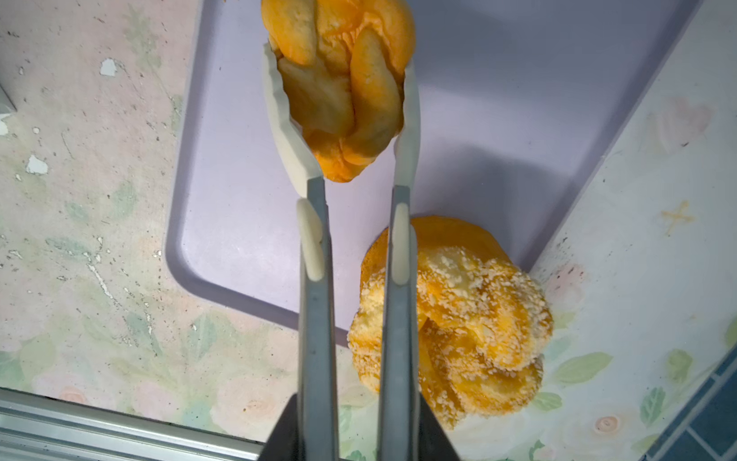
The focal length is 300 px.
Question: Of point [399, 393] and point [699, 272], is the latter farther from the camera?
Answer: Yes

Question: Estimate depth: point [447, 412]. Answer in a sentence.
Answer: Measured from the camera, point [447, 412] is 195 mm away.

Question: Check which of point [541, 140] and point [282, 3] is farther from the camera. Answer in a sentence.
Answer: Ranking point [541, 140] and point [282, 3] by depth, the farther comes out as point [541, 140].

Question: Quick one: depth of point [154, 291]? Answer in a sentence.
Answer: Measured from the camera, point [154, 291] is 251 mm away.

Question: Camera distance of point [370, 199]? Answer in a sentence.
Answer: From the look of it, point [370, 199] is 228 mm from the camera.

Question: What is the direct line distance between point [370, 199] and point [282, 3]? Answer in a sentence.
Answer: The distance from point [370, 199] to point [282, 3] is 130 mm.

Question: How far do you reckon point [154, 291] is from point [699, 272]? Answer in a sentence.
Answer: Point [699, 272] lies at a distance from point [154, 291] of about 455 mm.

